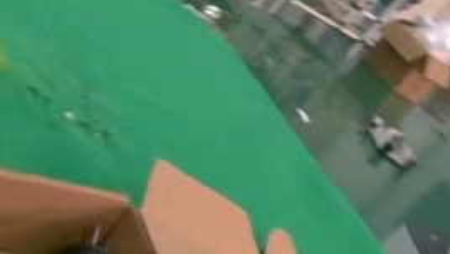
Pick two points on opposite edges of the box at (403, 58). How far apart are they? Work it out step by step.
Real size ≈ 57.9 cm
Endpoints: (383, 38), (432, 89)
Apparent size = √((432 - 383)² + (89 - 38)²) = 71 px
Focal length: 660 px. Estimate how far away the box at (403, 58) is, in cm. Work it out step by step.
Depth = focal length · real size / apparent size = 660 · 57.9 / 71 = 538.2 cm
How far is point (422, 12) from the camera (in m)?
6.130
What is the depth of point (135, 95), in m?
0.636
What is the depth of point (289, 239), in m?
0.578
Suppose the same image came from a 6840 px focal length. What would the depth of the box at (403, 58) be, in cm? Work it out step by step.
Depth = focal length · real size / apparent size = 6840 · 57.9 / 71 = 5578.0 cm
